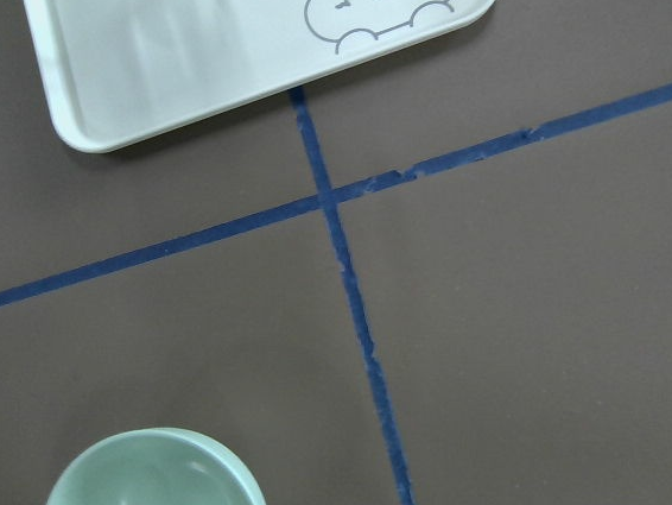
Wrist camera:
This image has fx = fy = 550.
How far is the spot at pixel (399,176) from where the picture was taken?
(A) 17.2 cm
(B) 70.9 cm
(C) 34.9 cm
(C)
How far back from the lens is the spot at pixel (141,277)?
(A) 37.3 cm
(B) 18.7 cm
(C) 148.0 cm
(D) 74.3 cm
(A)
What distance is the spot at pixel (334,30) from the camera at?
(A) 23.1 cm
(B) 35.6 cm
(B)
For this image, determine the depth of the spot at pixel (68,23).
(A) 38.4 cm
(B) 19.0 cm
(A)
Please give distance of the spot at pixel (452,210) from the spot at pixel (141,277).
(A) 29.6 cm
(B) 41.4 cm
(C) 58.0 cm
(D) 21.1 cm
(D)
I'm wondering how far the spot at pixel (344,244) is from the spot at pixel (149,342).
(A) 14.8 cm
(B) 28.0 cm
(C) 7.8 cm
(A)
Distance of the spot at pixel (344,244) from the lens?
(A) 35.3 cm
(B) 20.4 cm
(A)
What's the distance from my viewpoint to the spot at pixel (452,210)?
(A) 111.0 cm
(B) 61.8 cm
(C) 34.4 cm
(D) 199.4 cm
(C)
